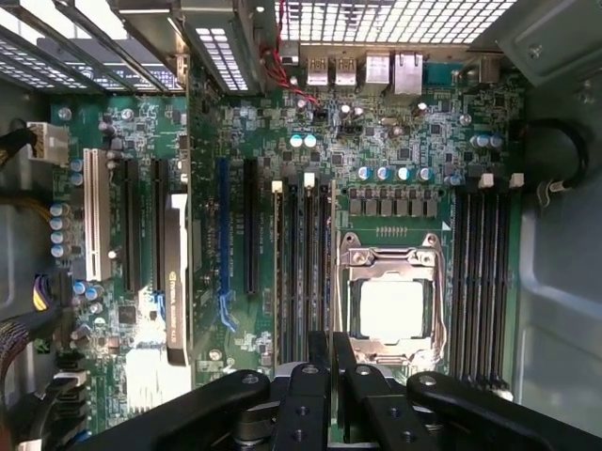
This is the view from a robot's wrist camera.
(1) From where this photo was taken, how far away is the spot at (x=271, y=209)?
Solution: 25.3 centimetres
(2) From where this photo was taken, how far away is the spot at (x=312, y=304)?
Solution: 25.5 centimetres
(3) From where this photo was taken, how far away is the spot at (x=151, y=102)?
Solution: 24.8 centimetres
(4) From where this photo was taken, how far away is the spot at (x=31, y=391)?
Solution: 24.2 centimetres
(5) From where this photo was taken, how far away is the spot at (x=501, y=176)?
Solution: 24.9 centimetres
(6) From where this photo was taken, how far away is the spot at (x=372, y=253)?
Solution: 25.3 centimetres
(7) How far is the spot at (x=350, y=33) from me, looking through this camera?
Solution: 20.0 centimetres
